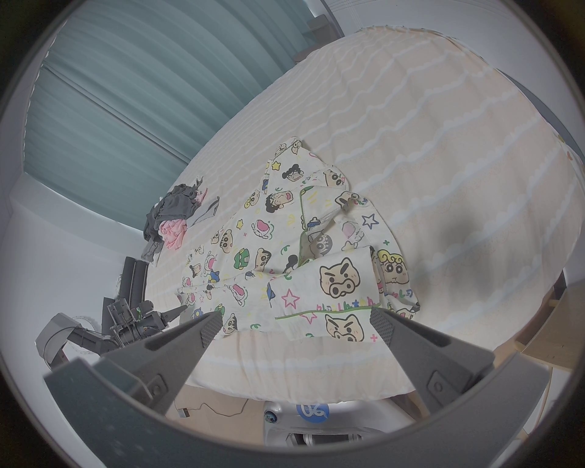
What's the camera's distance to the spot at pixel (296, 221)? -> Roughly 29.2 cm from the viewpoint.
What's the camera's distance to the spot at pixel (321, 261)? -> Roughly 18.8 cm from the viewpoint.
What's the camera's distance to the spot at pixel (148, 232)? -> Roughly 71.0 cm from the viewpoint.
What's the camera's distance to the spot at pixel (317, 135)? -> Roughly 34.8 cm from the viewpoint.
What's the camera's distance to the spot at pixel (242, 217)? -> Roughly 36.5 cm from the viewpoint.
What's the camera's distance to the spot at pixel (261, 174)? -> Roughly 41.4 cm from the viewpoint.
